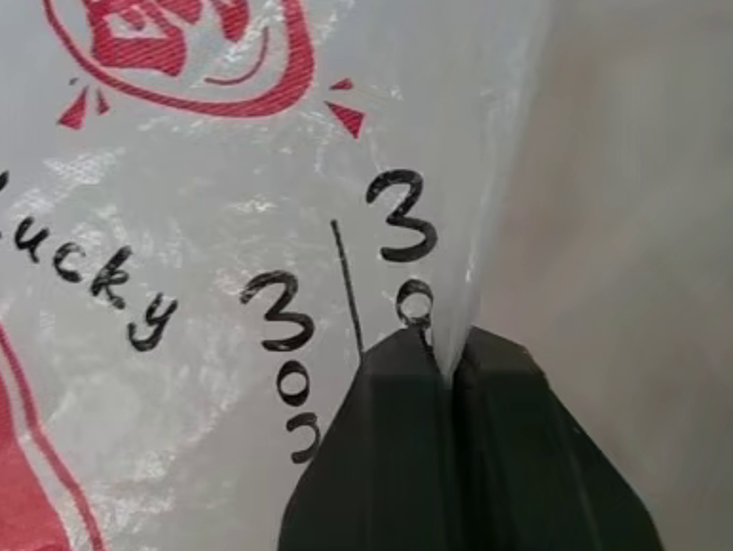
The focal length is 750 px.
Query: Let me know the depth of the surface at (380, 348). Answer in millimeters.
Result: 97 millimeters
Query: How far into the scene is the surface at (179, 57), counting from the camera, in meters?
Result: 0.132 meters
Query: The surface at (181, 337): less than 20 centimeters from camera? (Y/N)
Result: Y
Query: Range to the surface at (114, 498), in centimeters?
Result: 12.6 centimeters
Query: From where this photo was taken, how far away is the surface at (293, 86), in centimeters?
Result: 12.5 centimeters
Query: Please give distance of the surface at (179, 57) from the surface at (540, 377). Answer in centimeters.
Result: 8.8 centimeters
